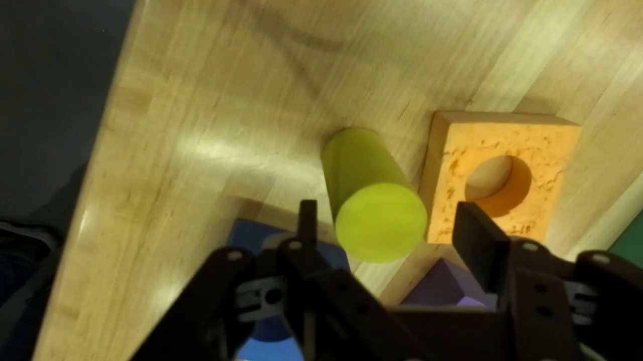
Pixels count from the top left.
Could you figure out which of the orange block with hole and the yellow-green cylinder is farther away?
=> orange block with hole
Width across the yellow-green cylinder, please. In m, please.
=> 0.035
